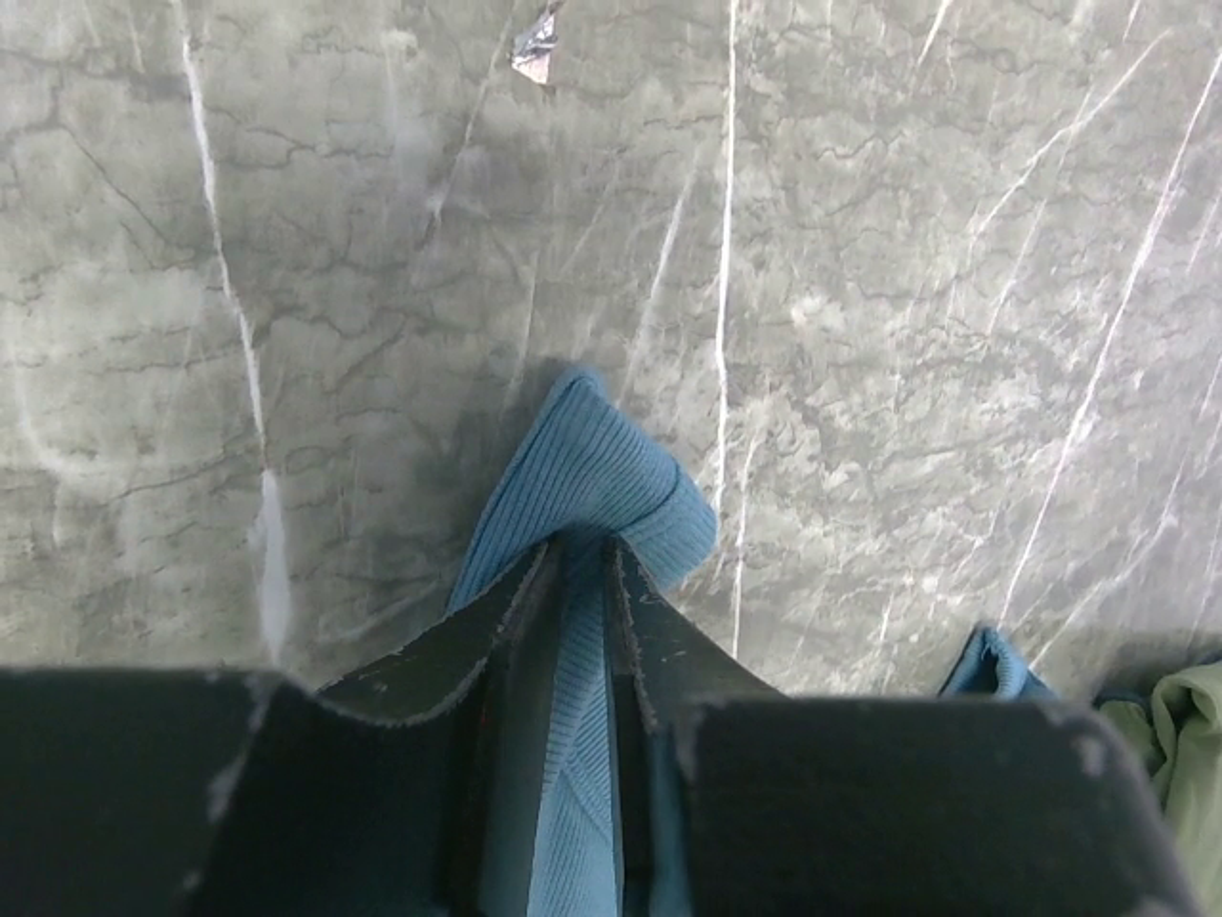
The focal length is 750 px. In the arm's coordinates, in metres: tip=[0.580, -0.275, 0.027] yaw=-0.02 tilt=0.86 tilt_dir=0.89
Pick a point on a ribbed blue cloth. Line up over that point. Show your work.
Ribbed blue cloth: at (587, 478)
Spot straight below the gripper: (571, 548)
Offset right in the picture ≈ 0.003 m
Offset up in the picture ≈ 0.015 m
Picture right, in the arm's axes = (cos(yaw), sin(yaw)) = (cos(-0.02), sin(-0.02)) = (1.000, -0.020)
Picture up, in the arm's axes = (-sin(yaw), cos(yaw)) = (0.020, 1.000)
Move = offset right × picture right + offset up × picture up = 0.003 × (1.000, -0.020) + 0.015 × (0.020, 1.000) = (0.003, 0.015) m
New position = tip + move = (0.580, -0.275) + (0.003, 0.015) = (0.583, -0.260) m
Length of the move = √(0.003² + 0.015²) = 0.015 m
Lined up before moving (within 0.02 m)? 0.015 < 0.02, so yes
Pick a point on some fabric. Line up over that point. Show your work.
Fabric: at (1173, 730)
Spot straight below the gripper: (571, 548)
Offset right in the picture ≈ 0.289 m
Offset up in the picture ≈ -0.134 m
Picture right, in the arm's axes = (cos(yaw), sin(yaw)) = (cos(-0.02), sin(-0.02)) = (1.000, -0.020)
Picture up, in the arm's axes = (-sin(yaw), cos(yaw)) = (0.020, 1.000)
Move = offset right × picture right + offset up × picture up = 0.289 × (1.000, -0.020) + (-0.134) × (0.020, 1.000) = (0.286, -0.140) m
New position = tip + move = (0.580, -0.275) + (0.286, -0.140) = (0.866, -0.415) m
Length of the move = √(0.286² + (-0.140)²) = 0.318 m
Lined up before moving (within 0.02 m)? 0.318 ≥ 0.02, so no
